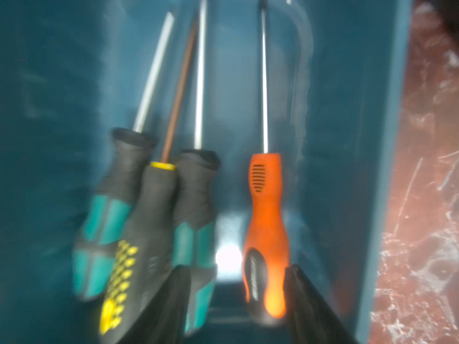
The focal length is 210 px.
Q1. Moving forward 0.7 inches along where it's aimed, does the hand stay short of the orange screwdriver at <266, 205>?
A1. yes

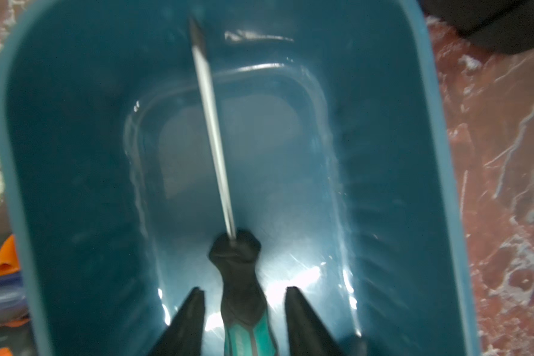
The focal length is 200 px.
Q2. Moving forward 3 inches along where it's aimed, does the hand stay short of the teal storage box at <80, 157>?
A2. no

